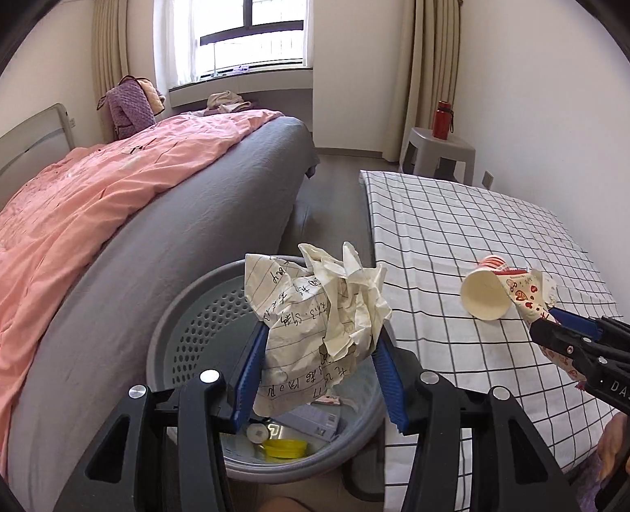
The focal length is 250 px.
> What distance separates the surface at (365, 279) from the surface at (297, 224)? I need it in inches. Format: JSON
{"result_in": 46.3}
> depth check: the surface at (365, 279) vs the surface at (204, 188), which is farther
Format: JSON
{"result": "surface at (204, 188)"}
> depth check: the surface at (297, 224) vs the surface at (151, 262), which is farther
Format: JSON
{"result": "surface at (297, 224)"}
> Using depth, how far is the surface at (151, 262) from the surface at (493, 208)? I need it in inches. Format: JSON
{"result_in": 28.8}
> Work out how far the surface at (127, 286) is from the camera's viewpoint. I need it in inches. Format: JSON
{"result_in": 10.6}
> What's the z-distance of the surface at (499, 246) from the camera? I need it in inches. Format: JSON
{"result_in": 15.5}
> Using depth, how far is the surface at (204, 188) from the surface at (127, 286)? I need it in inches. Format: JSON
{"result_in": 10.7}
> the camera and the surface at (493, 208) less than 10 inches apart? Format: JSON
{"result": false}
